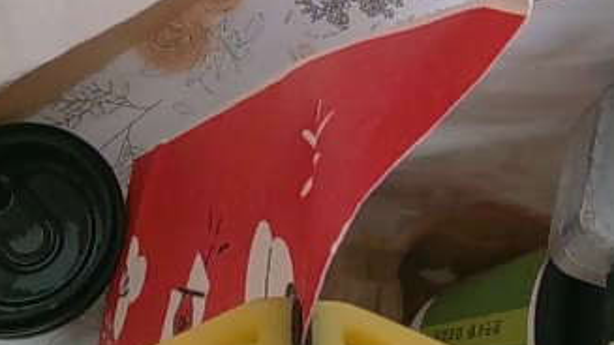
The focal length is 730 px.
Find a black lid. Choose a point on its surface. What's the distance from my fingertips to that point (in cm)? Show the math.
Where the fingertips would meet: at (300, 337), depth ≈ 9.4 cm
Black lid: at (14, 218), depth ≈ 32.3 cm
Ahead = object depth − fingertip depth = 32.3 − 9.4 = 22.9 cm
Right of the fingertips ≈ -12.2 cm
Down from the fingertips ≈ 3.1 cm
Straight-line distance = √(ahead² + right² + down²) = √(22.9² + (-12.2)² + 3.1²) = 26.1 cm
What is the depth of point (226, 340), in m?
0.080
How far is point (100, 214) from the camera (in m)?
0.329
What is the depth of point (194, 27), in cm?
41.1
